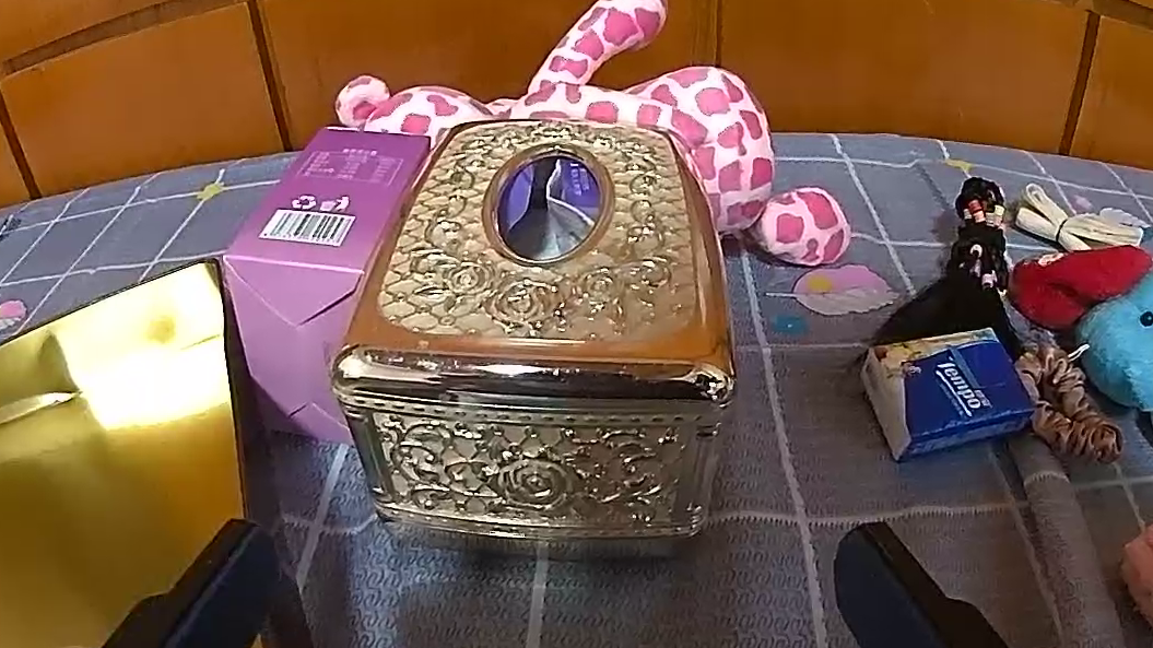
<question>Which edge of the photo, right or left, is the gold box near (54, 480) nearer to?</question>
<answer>left</answer>
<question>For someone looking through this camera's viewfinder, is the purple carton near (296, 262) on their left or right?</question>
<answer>left</answer>
